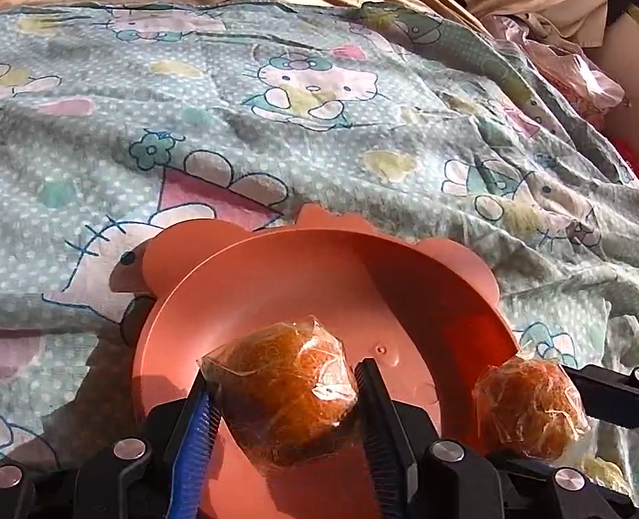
How far is the spot at pixel (415, 366) from where the picture was taken? No need to be exact.
18 cm
How far is the pink plate located at (272, 286) from where the picture was taken? No need to be exact.
17 cm
How far is the spot at pixel (607, 408) from where the picture was taken? No need to be exact.
12 cm
How far is the spot at pixel (339, 412) from where the picture was taken? No need to be exact.
10 cm
